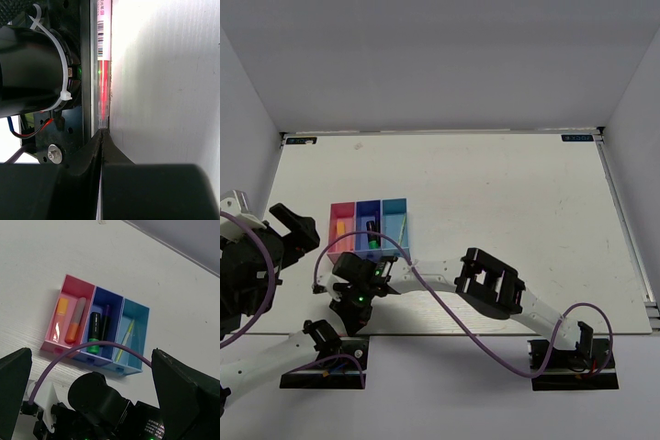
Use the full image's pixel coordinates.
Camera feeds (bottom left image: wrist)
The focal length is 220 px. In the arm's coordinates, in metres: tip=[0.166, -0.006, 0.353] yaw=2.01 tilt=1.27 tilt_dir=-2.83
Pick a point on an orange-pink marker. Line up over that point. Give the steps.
Orange-pink marker: pixel (75, 322)
Spot straight below the gripper: (30, 391)
Offset right in the image ≈ 0.081 m
Offset up in the image ≈ 0.162 m
Image right, in the arm's axes = (cos(yaw), sin(yaw)) = (cos(2.01), sin(2.01)) = (-0.425, 0.905)
Image up, in the arm's axes = (-sin(yaw), cos(yaw)) = (-0.905, -0.425)
Move = offset right × image right + offset up × image up = 0.081 × (-0.425, 0.905) + 0.162 × (-0.905, -0.425) = (-0.181, 0.004) m
New position = tip + move = (0.166, -0.006) + (-0.181, 0.004) = (-0.015, -0.002) m
Length of the move = √((-0.181)² + 0.004²) = 0.181 m
Lined up before the move (within 0.02 m)? 0.181 ≥ 0.02, so no
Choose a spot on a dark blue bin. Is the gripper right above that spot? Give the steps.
Dark blue bin: pixel (112, 296)
Spot straight below the gripper: (30, 391)
Offset right in the image ≈ 0.162 m
Offset up in the image ≈ 0.227 m
Image right, in the arm's axes = (cos(yaw), sin(yaw)) = (cos(2.01), sin(2.01)) = (-0.425, 0.905)
Image up, in the arm's axes = (-sin(yaw), cos(yaw)) = (-0.905, -0.425)
Move = offset right × image right + offset up × image up = 0.162 × (-0.425, 0.905) + 0.227 × (-0.905, -0.425) = (-0.274, 0.050) m
New position = tip + move = (0.166, -0.006) + (-0.274, 0.050) = (-0.108, 0.044) m
Length of the move = √((-0.274)² + 0.050²) = 0.279 m
Lined up (within 0.02 m)? 0.279 ≥ 0.02, so no
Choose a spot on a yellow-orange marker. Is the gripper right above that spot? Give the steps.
Yellow-orange marker: pixel (61, 309)
Spot straight below the gripper: (30, 391)
Offset right in the image ≈ 0.048 m
Offset up in the image ≈ 0.187 m
Image right, in the arm's axes = (cos(yaw), sin(yaw)) = (cos(2.01), sin(2.01)) = (-0.425, 0.905)
Image up, in the arm's axes = (-sin(yaw), cos(yaw)) = (-0.905, -0.425)
Move = offset right × image right + offset up × image up = 0.048 × (-0.425, 0.905) + 0.187 × (-0.905, -0.425) = (-0.190, -0.036) m
New position = tip + move = (0.166, -0.006) + (-0.190, -0.036) = (-0.024, -0.042) m
Length of the move = √((-0.190)² + (-0.036)²) = 0.193 m
Lined up (within 0.02 m)? 0.193 ≥ 0.02, so no
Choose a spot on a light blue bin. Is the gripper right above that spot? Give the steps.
Light blue bin: pixel (142, 332)
Spot straight below the gripper: (30, 391)
Offset right in the image ≈ 0.243 m
Offset up in the image ≈ 0.145 m
Image right, in the arm's axes = (cos(yaw), sin(yaw)) = (cos(2.01), sin(2.01)) = (-0.425, 0.905)
Image up, in the arm's axes = (-sin(yaw), cos(yaw)) = (-0.905, -0.425)
Move = offset right × image right + offset up × image up = 0.243 × (-0.425, 0.905) + 0.145 × (-0.905, -0.425) = (-0.234, 0.158) m
New position = tip + move = (0.166, -0.006) + (-0.234, 0.158) = (-0.068, 0.152) m
Length of the move = √((-0.234)² + 0.158²) = 0.282 m
Lined up (within 0.02 m)? 0.282 ≥ 0.02, so no
